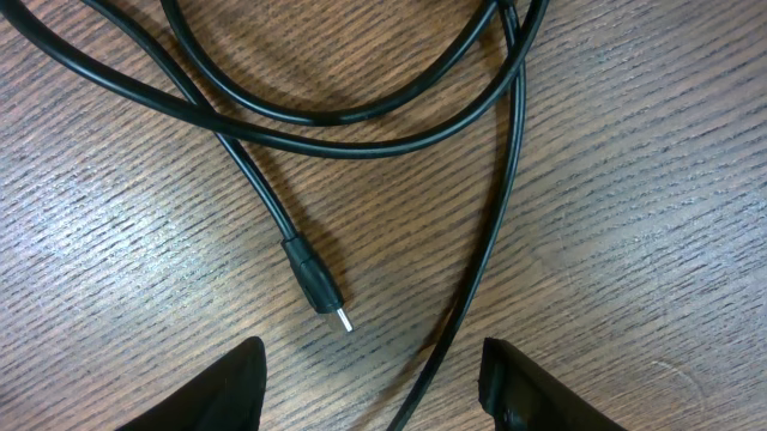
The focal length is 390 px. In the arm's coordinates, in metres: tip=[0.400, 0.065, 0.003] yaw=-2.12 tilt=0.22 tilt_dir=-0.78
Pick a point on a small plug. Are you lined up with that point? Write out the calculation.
Small plug: pixel (314, 285)
Spot straight below the gripper: (376, 328)
Gap right in the image ≈ -0.017 m
Gap up in the image ≈ 0.016 m
Image right, in the arm's axes = (cos(yaw), sin(yaw)) = (cos(-2.12), sin(-2.12)) = (-0.522, -0.853)
Image up, in the arm's axes = (-sin(yaw), cos(yaw)) = (0.853, -0.522)
Move = gap right × image right + gap up × image up = -0.017 × (-0.522, -0.853) + 0.016 × (0.853, -0.522) = (0.023, 0.006) m
New position = tip + move = (0.400, 0.065) + (0.023, 0.006) = (0.423, 0.071) m
Distance to move = √(0.023² + 0.006²) = 0.024 m
Lined up (within 0.02 m)? 0.024 ≥ 0.02, so no
